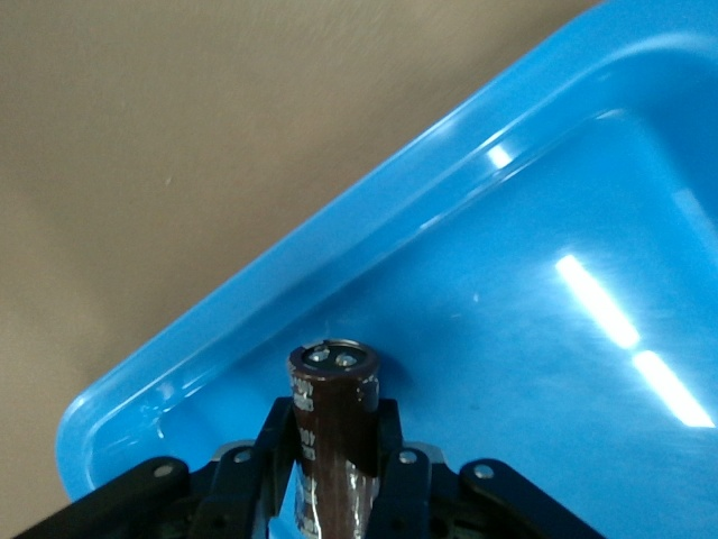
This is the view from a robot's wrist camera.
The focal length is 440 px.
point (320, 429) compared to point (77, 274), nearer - Point (320, 429).
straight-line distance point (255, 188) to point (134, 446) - 11.3 cm.
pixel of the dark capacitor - (333, 432)
